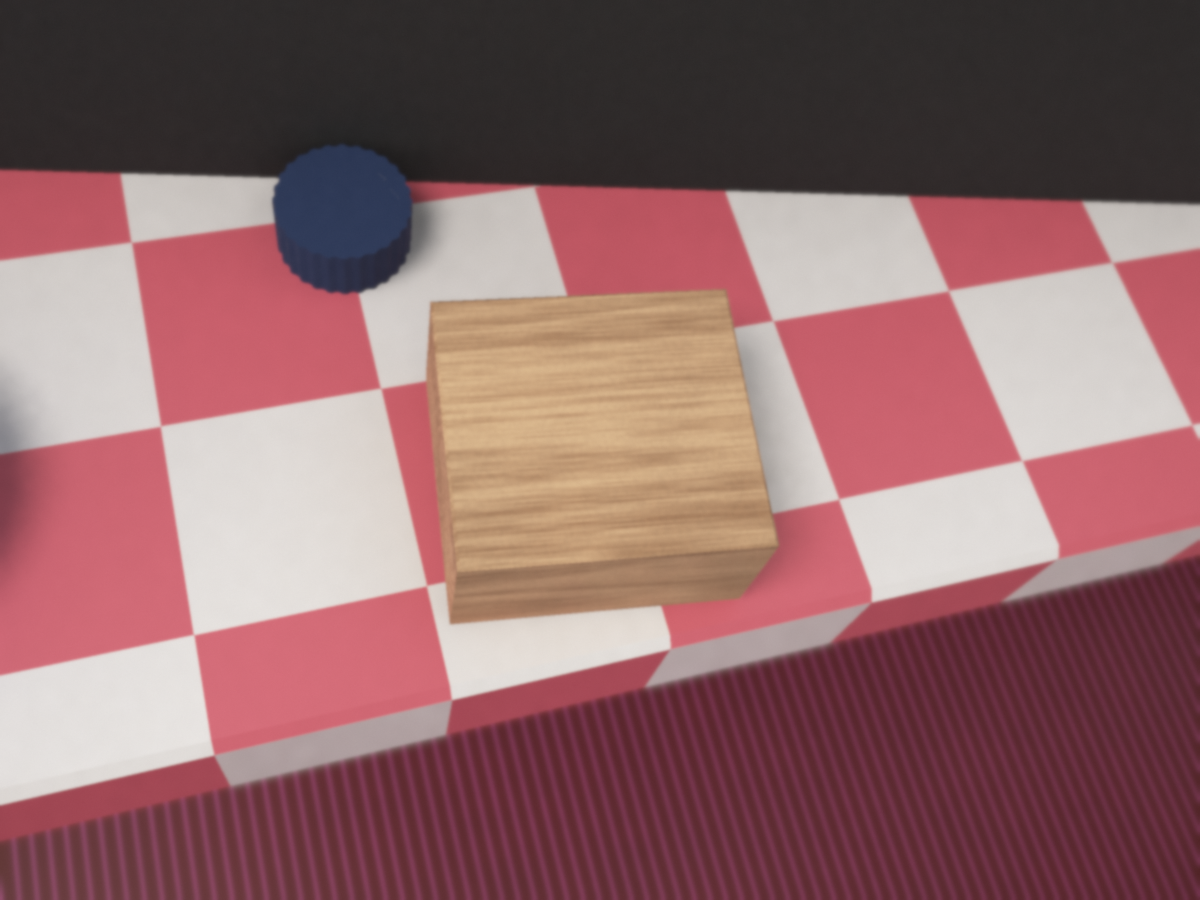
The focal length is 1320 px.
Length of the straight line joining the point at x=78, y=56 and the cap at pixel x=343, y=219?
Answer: 5.1 centimetres
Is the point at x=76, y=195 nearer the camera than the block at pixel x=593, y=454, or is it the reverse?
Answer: the block at pixel x=593, y=454
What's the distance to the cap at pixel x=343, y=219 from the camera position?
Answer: 24.0 centimetres
